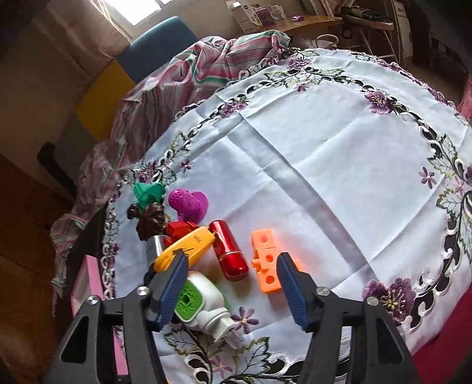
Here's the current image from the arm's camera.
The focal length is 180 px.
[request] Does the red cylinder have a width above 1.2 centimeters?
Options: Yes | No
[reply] Yes
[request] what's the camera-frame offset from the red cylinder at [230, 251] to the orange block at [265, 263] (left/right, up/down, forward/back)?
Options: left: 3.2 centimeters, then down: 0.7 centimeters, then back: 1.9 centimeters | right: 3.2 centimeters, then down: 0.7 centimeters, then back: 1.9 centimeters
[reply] right: 3.2 centimeters, then down: 0.7 centimeters, then back: 1.9 centimeters
